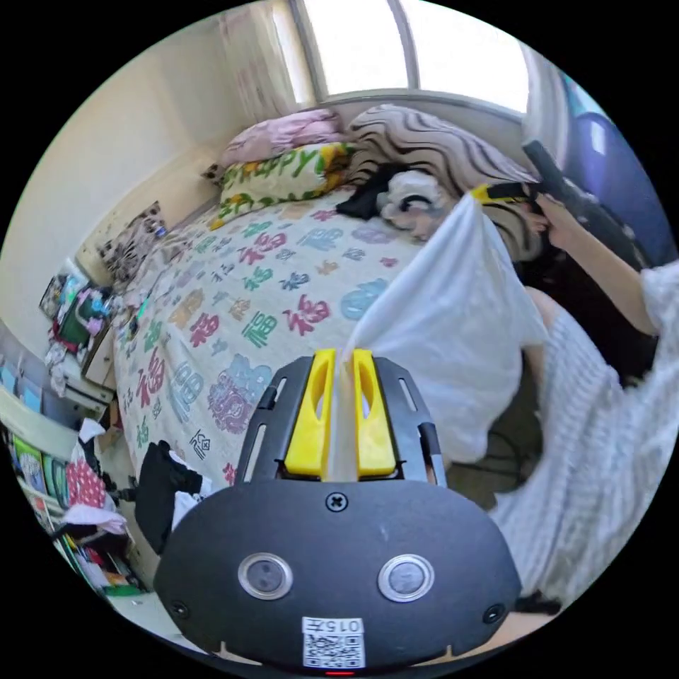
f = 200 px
closer: the spot at x=224, y=388 or the spot at x=202, y=238 ... The spot at x=224, y=388
est. distance the spot at x=344, y=170 to the spot at x=202, y=238 ... 94.7 centimeters
lens-to-spot at x=239, y=282 distance ... 62.0 centimeters
range to the spot at x=344, y=170 ... 90.4 centimeters
more remote of the spot at x=252, y=351 and the spot at x=302, y=206 ... The spot at x=302, y=206
distance from the spot at x=239, y=282 to the spot at x=224, y=388 ... 38.0 centimeters
